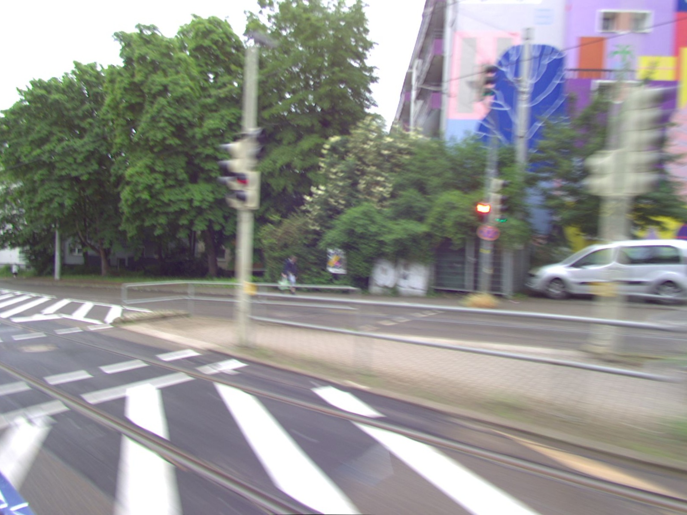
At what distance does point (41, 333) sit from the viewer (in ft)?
27.1

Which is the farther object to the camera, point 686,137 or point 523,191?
point 686,137

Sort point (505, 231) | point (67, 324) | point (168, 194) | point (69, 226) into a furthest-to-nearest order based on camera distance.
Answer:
point (69, 226), point (168, 194), point (505, 231), point (67, 324)

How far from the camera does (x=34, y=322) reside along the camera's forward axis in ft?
32.7

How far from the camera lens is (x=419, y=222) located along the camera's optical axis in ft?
51.9

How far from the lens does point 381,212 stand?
17646 millimetres

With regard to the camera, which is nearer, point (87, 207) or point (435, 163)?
point (435, 163)

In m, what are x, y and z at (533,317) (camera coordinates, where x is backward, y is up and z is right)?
(-10.07, -1.35, 4.36)

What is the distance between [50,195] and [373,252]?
25.3 metres

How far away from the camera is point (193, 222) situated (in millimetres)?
25254

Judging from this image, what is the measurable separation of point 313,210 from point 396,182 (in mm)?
4129

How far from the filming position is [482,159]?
15.7 meters

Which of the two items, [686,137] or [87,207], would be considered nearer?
[686,137]

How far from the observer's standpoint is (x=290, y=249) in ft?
63.6

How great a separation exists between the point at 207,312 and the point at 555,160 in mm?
12260

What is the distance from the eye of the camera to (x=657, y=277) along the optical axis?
40.1 ft

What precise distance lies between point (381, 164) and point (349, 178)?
152cm

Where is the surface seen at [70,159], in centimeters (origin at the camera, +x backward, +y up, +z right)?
(-2878, 662, -1888)

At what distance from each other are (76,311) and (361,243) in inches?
392

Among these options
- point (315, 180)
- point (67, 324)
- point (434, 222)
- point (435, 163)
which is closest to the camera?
point (67, 324)

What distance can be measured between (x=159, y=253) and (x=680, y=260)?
4205 centimetres

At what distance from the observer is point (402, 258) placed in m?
16.3

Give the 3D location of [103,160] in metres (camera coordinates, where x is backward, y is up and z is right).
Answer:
(-30.77, 6.96, -17.67)
